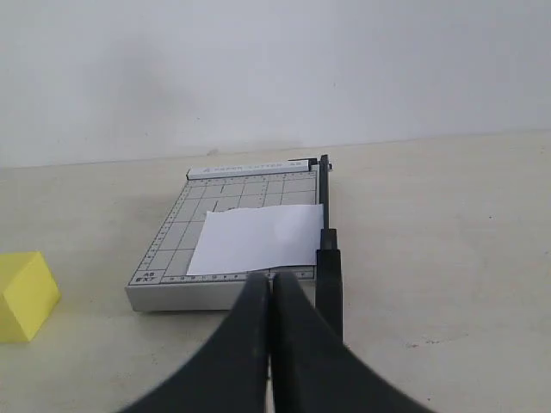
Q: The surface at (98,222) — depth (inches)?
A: Around 22.7 inches
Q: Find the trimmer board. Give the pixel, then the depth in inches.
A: (182,233), 18.0 inches
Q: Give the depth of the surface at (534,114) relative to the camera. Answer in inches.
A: Around 24.7 inches
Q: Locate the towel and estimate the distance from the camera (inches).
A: Not in view
